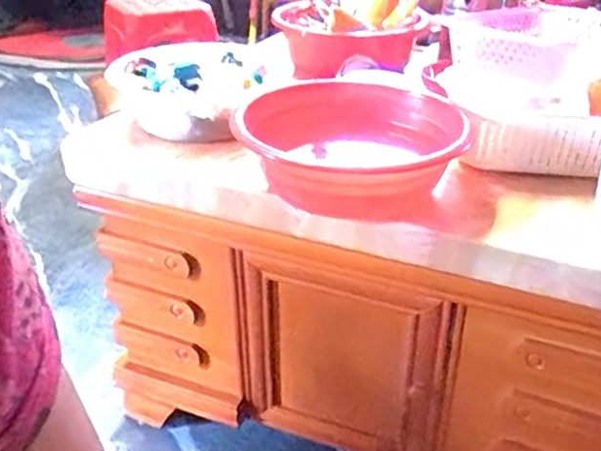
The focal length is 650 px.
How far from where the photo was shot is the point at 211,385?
114.4 cm

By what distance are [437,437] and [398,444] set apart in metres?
0.077

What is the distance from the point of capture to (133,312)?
115.3 centimetres

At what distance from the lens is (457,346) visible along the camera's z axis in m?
0.904

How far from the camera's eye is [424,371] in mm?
950

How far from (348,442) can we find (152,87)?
0.667 metres

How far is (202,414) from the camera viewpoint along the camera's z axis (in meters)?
1.168

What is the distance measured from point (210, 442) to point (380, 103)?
0.698 metres

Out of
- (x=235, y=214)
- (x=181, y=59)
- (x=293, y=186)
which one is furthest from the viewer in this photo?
(x=181, y=59)

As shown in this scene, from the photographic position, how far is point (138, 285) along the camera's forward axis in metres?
1.112

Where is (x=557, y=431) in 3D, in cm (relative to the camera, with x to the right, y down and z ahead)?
(36.2, 29.0, 89.3)

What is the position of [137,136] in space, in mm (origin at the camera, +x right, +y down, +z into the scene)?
(-262, -143, 1059)

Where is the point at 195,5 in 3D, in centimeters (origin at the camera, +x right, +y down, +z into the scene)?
(-39.3, -82.2, 243.8)

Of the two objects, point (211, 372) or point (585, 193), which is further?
point (211, 372)

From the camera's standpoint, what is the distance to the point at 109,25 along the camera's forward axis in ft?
7.876

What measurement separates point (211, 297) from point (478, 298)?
44.0 cm

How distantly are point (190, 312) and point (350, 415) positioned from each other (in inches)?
12.46

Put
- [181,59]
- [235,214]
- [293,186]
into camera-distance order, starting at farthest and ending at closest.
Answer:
[181,59] > [235,214] > [293,186]

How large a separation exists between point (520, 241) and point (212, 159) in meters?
0.443

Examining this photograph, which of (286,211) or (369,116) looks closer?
(286,211)

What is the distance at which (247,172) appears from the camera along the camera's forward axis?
89.4 cm

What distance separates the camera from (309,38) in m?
1.343

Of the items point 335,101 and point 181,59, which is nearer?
point 335,101
